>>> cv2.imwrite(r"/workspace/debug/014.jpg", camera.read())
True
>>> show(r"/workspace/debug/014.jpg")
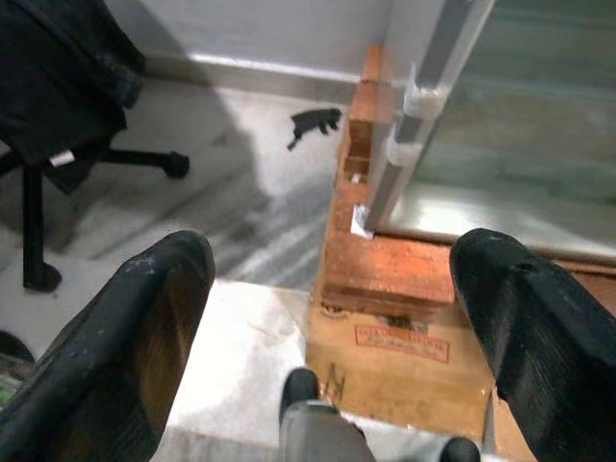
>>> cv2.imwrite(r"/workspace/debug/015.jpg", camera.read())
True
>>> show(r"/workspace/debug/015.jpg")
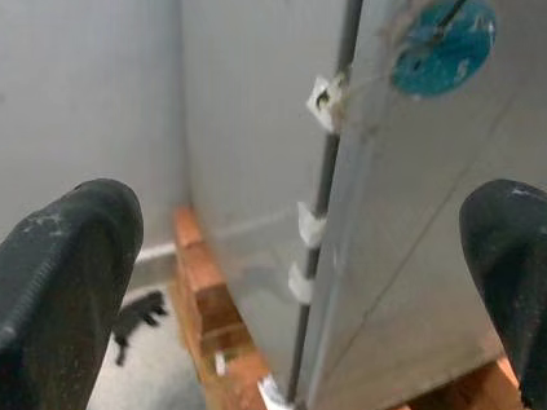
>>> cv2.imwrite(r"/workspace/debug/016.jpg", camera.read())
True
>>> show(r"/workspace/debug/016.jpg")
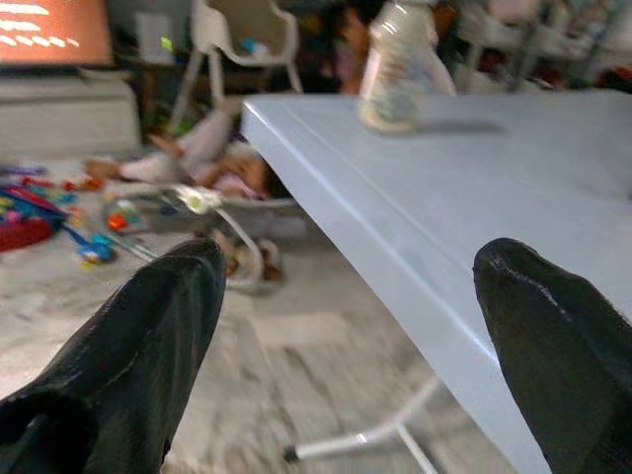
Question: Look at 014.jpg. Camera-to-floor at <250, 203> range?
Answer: Roughly 0.854 m.

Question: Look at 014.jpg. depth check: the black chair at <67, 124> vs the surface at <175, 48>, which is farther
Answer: The surface at <175, 48>.

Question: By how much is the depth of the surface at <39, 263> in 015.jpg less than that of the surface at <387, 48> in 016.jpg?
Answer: 0.296 m.

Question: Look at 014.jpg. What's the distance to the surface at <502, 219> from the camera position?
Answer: Roughly 0.582 m.

